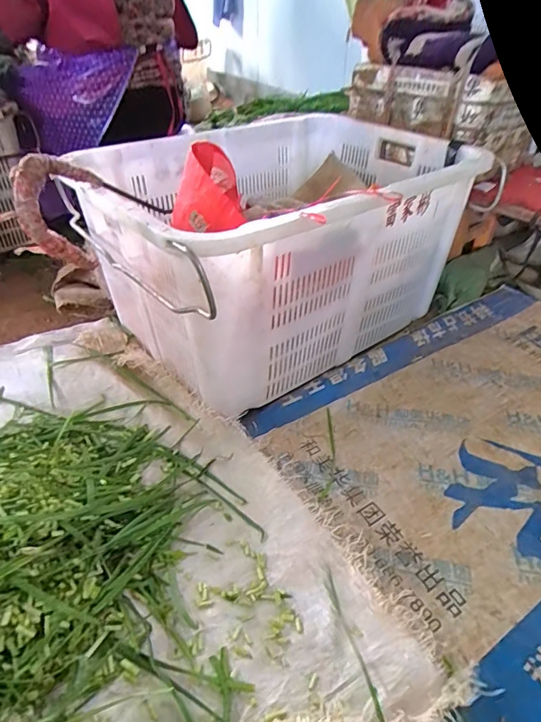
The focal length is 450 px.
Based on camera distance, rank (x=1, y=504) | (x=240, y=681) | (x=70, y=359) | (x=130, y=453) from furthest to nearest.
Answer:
1. (x=70, y=359)
2. (x=130, y=453)
3. (x=1, y=504)
4. (x=240, y=681)

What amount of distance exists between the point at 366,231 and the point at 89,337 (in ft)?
1.792

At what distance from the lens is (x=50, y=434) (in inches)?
28.19

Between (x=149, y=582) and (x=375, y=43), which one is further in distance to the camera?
(x=375, y=43)

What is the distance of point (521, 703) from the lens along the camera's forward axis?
0.469 metres

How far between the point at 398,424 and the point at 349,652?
1.205ft

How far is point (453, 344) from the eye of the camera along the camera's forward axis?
925 mm

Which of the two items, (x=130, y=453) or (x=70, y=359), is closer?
(x=130, y=453)

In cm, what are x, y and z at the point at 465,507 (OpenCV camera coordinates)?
(28.2, 21.1, 64.9)

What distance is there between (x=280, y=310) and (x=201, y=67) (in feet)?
7.017

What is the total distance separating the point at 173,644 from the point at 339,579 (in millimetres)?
208

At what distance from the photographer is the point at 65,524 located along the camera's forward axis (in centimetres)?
54.8

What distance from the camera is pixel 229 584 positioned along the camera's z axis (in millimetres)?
563

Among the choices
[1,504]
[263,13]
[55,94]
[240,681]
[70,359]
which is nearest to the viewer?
[240,681]

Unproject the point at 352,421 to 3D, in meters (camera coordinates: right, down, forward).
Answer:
(0.141, 0.104, 0.781)

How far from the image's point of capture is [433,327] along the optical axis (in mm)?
951

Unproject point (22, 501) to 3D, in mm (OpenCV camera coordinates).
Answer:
(-307, 174, 556)

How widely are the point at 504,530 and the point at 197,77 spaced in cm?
245.5

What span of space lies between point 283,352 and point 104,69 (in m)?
0.706

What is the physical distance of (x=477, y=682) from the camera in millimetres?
466

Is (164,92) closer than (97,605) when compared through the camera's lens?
No

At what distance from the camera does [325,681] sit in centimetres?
48.3

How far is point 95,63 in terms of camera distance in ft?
2.882
